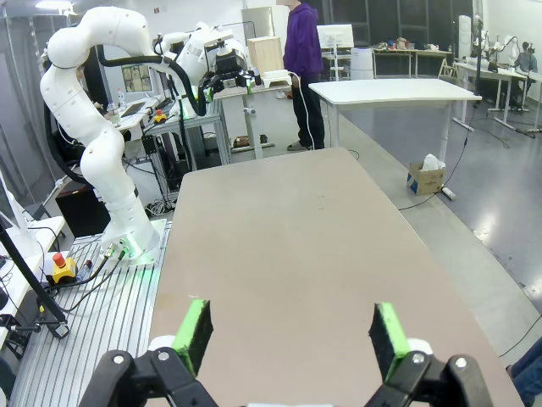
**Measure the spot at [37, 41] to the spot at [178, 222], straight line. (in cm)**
Around 450.7 cm.

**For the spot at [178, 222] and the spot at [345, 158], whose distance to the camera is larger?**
The spot at [345, 158] is the farther one.

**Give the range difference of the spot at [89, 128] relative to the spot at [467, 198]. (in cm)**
-148.9 cm, approximately.

